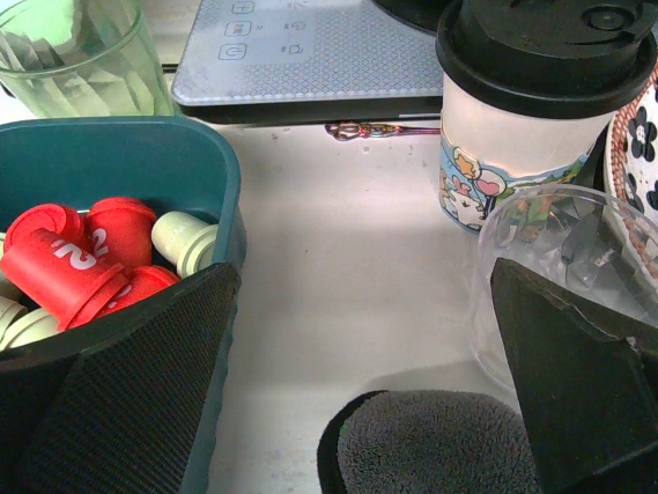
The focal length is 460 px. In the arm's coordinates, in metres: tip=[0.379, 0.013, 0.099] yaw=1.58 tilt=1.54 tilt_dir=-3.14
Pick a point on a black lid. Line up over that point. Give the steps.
Black lid: pixel (542, 39)
Going straight down, the gripper lands at: (360, 370)
Error right in the image: about 0.074 m
Error up in the image: about 0.075 m
Image right, in the arm's axes = (cos(yaw), sin(yaw)) = (cos(1.58), sin(1.58)) = (-0.009, 1.000)
Image up, in the arm's axes = (-sin(yaw), cos(yaw)) = (-1.000, -0.009)
Move = error right * image right + error up * image up = 0.074 * (-0.009, 1.000) + 0.075 * (-1.000, -0.009) = (-0.076, 0.073) m
New position = tip + move = (0.379, 0.013) + (-0.076, 0.073) = (0.303, 0.086) m
Length of the move = sqrt((-0.076)^2 + 0.073^2) = 0.105 m
Lined up before the move (within 0.02 m)? 0.105 >= 0.02, so no
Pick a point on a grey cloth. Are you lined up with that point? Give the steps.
Grey cloth: pixel (409, 442)
Going straight down, the gripper lands at: (360, 370)
Error right in the image: about 0.021 m
Error up in the image: about -0.040 m
Image right, in the arm's axes = (cos(yaw), sin(yaw)) = (cos(1.58), sin(1.58)) = (-0.009, 1.000)
Image up, in the arm's axes = (-sin(yaw), cos(yaw)) = (-1.000, -0.009)
Move = error right * image right + error up * image up = 0.021 * (-0.009, 1.000) + (-0.040) * (-1.000, -0.009) = (0.040, 0.021) m
New position = tip + move = (0.379, 0.013) + (0.040, 0.021) = (0.419, 0.034) m
Length of the move = sqrt(0.040^2 + 0.021^2) = 0.045 m
Lined up (within 0.02 m)? 0.045 >= 0.02, so no
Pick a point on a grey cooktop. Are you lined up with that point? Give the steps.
Grey cooktop: pixel (288, 31)
Going straight down, the gripper lands at: (360, 370)
Error right in the image: about -0.044 m
Error up in the image: about 0.206 m
Image right, in the arm's axes = (cos(yaw), sin(yaw)) = (cos(1.58), sin(1.58)) = (-0.009, 1.000)
Image up, in the arm's axes = (-sin(yaw), cos(yaw)) = (-1.000, -0.009)
Move = error right * image right + error up * image up = -0.044 * (-0.009, 1.000) + 0.206 * (-1.000, -0.009) = (-0.206, -0.046) m
New position = tip + move = (0.379, 0.013) + (-0.206, -0.046) = (0.173, -0.033) m
Length of the move = sqrt((-0.206)^2 + (-0.046)^2) = 0.211 m
Lined up (within 0.02 m)? 0.211 >= 0.02, so no
